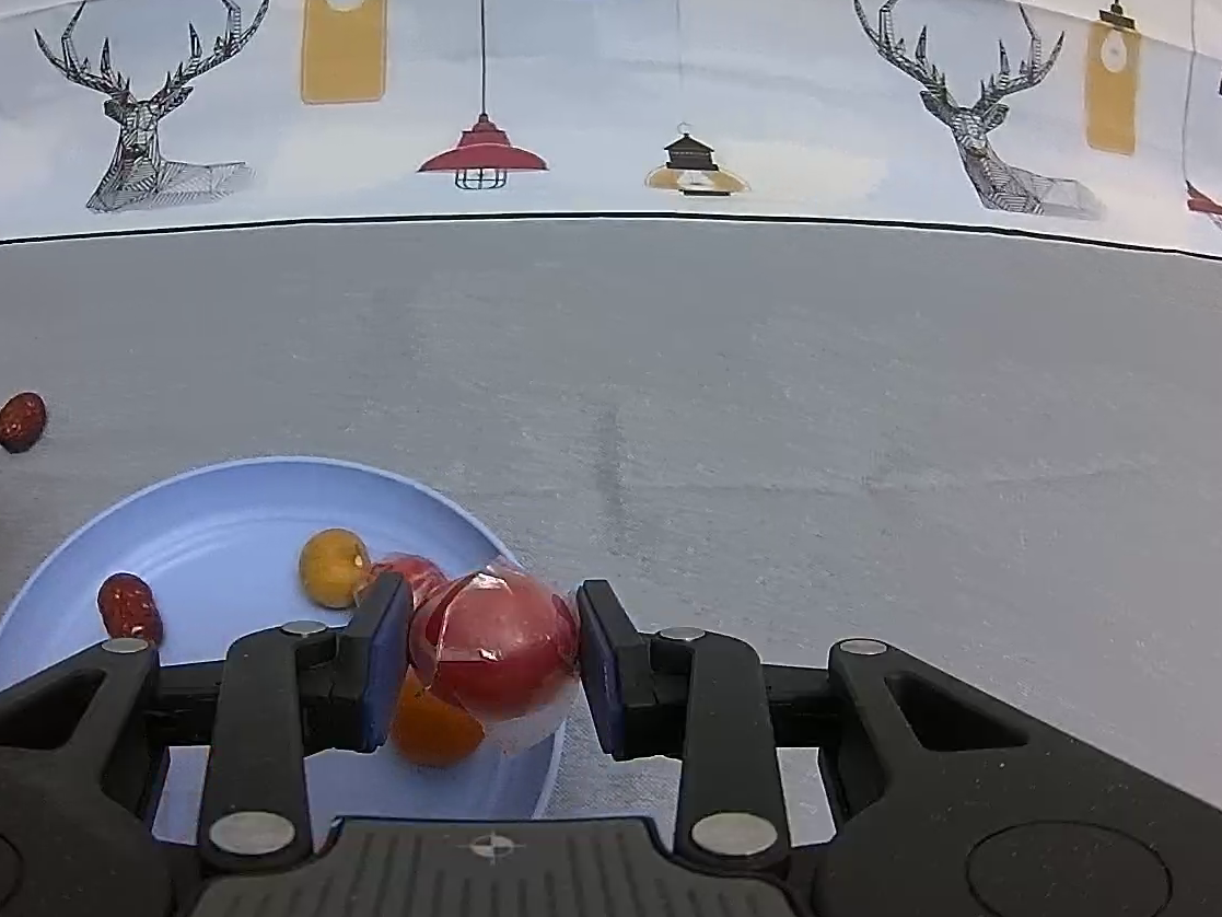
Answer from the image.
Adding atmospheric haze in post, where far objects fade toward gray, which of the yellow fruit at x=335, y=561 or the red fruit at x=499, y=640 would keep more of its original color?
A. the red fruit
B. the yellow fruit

A

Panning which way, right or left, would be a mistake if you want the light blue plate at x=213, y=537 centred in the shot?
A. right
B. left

A

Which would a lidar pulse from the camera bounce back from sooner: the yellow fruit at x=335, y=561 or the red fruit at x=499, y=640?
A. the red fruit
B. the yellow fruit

A

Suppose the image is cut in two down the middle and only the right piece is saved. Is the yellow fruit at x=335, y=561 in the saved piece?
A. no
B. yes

A

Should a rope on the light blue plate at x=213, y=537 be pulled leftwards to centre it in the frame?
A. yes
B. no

B

